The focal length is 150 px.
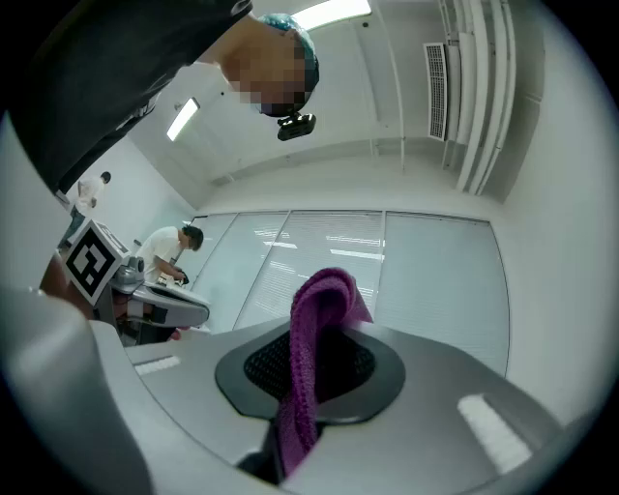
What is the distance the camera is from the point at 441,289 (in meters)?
0.799

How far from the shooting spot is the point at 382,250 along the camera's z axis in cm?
112.2

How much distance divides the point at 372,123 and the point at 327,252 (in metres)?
1.720

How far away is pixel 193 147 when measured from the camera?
2484 millimetres

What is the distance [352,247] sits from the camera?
1.232m

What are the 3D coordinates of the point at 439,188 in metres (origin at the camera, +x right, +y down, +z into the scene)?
(1.374, -0.604, 1.194)

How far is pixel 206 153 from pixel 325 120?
278.4 centimetres

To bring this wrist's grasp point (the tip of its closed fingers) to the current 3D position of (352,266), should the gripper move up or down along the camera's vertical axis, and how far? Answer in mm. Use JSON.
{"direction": "down", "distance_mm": 121}

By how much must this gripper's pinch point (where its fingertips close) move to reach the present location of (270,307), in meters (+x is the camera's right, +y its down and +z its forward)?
(-0.341, 0.498, 1.085)

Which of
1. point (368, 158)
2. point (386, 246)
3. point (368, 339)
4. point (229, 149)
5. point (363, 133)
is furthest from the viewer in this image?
point (229, 149)

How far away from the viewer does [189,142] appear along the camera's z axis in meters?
2.364

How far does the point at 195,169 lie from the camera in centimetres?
294.7

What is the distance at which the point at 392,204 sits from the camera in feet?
4.294

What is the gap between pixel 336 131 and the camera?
1.708m

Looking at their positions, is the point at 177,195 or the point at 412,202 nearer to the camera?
the point at 412,202

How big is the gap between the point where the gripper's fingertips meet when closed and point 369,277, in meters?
1.059

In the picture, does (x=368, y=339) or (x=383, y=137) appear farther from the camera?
(x=383, y=137)

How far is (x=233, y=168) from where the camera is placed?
2855mm

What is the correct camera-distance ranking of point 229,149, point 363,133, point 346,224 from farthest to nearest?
point 229,149
point 363,133
point 346,224

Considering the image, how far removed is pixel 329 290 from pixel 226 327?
1617 millimetres

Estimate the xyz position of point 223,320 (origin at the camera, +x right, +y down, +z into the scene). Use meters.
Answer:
(-0.883, 0.776, 1.271)

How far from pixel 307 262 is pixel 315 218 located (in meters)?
0.525

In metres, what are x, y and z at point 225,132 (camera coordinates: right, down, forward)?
(-1.563, -2.075, 2.088)

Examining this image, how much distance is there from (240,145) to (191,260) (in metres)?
2.280

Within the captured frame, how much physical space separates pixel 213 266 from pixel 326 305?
220.1cm

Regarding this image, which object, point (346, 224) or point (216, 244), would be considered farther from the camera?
point (216, 244)

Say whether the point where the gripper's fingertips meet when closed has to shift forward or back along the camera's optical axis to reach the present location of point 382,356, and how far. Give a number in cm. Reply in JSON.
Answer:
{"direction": "back", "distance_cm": 5.3}
